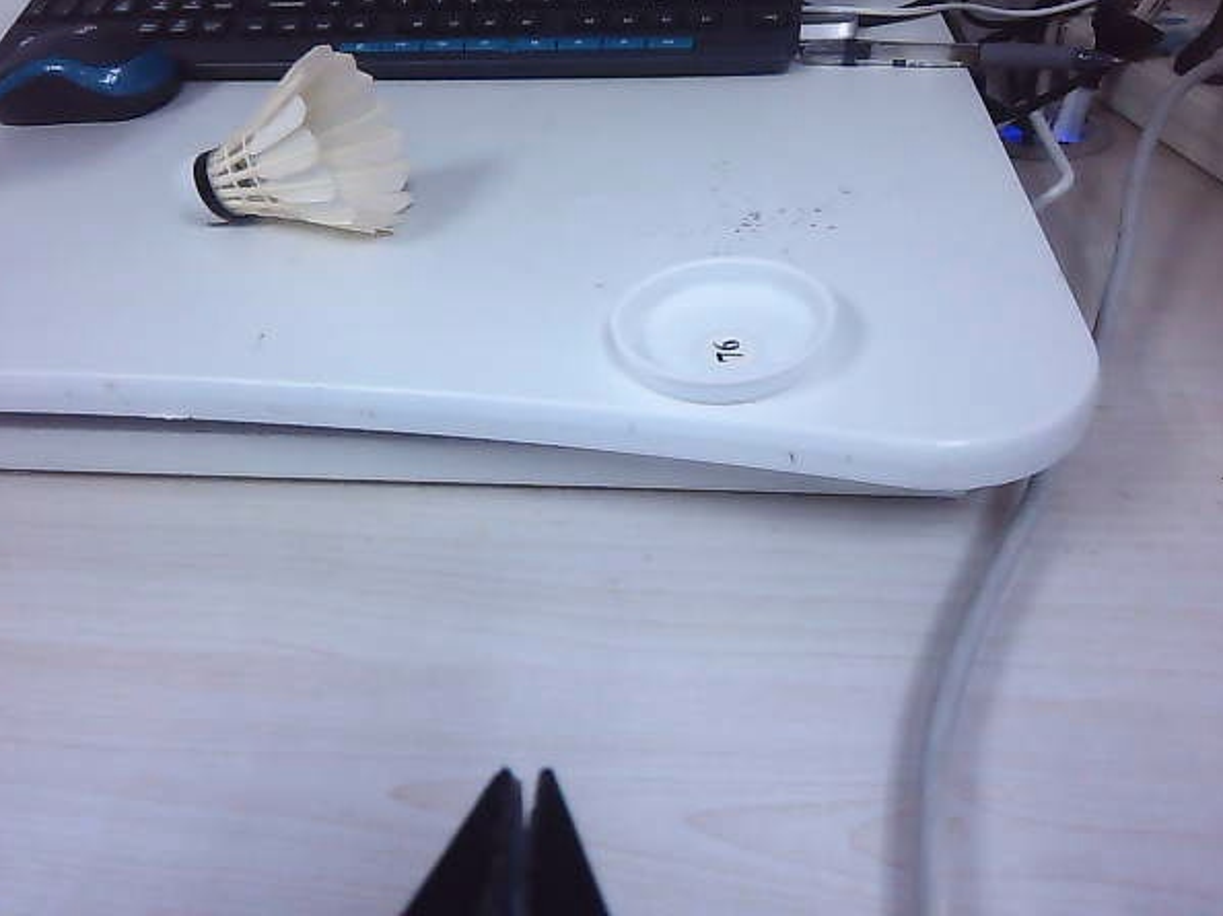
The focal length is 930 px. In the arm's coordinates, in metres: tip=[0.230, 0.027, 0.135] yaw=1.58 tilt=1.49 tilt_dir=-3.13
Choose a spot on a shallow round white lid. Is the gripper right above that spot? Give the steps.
Shallow round white lid: at (723, 328)
Going straight down, the gripper lands: below the image
Gap right in the image ≈ 0.034 m
Gap up in the image ≈ 0.200 m
Image right, in the arm's axes = (cos(yaw), sin(yaw)) = (cos(1.58), sin(1.58)) = (-0.009, 1.000)
Image up, in the arm's axes = (-sin(yaw), cos(yaw)) = (-1.000, -0.009)
Move = gap right × image right + gap up × image up = 0.034 × (-0.009, 1.000) + 0.200 × (-1.000, -0.009) = (-0.200, 0.032) m
Target = tip + move = (0.230, 0.027) + (-0.200, 0.032) = (0.030, 0.059) m
Distance to move = √((-0.200)² + 0.032²) = 0.203 m
Lined up (within 0.02 m)? 0.203 ≥ 0.02, so no
